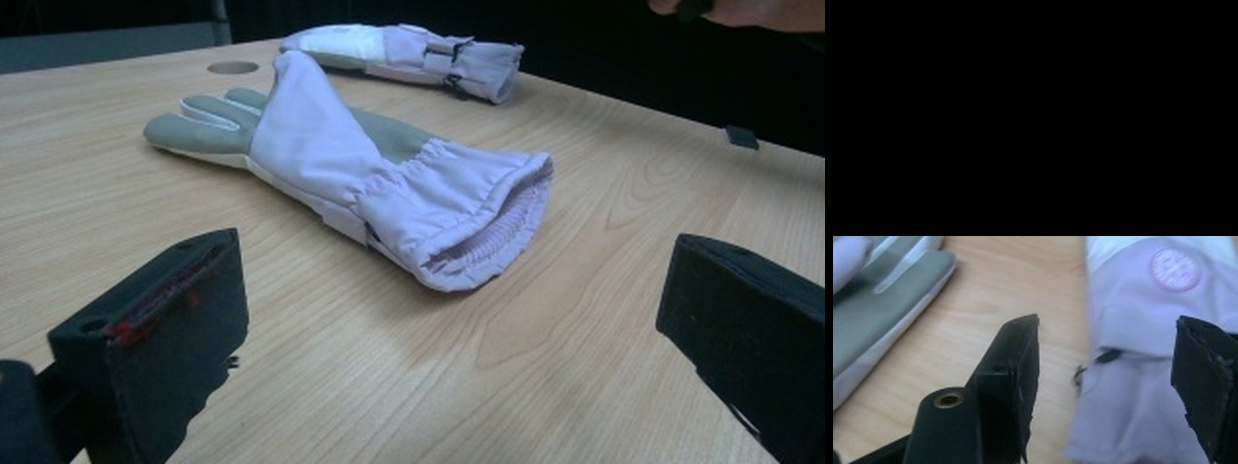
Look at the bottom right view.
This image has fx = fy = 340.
The spot at pixel (1212, 346) is at a depth of 80mm.
The depth of the spot at pixel (1110, 252) exceeds that of the spot at pixel (1129, 341) by 42mm.
As for the spot at pixel (1022, 247) and the lilac glove at (1165, 298), the farther away is the spot at pixel (1022, 247).
The spot at pixel (1124, 261) lies at roughly 204mm from the camera.
The estimated depth of the spot at pixel (1074, 300) from the camera is 246mm.
The z-distance from the camera to the spot at pixel (890, 336) is 232mm.
The lilac glove at (1165, 298) lies at a distance from the spot at pixel (890, 336) of about 175mm.
